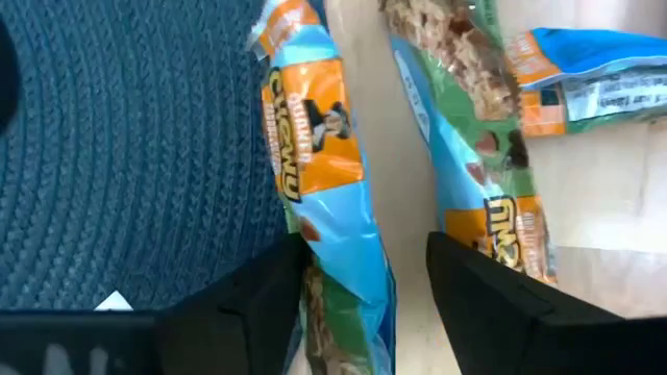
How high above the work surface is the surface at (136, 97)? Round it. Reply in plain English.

Its height is 0 centimeters.

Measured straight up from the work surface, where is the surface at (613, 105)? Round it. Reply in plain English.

Its height is 2 centimeters.

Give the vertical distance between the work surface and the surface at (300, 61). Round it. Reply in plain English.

It's 3 centimeters up.

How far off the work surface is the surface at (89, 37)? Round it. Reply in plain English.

It's 0 centimeters up.

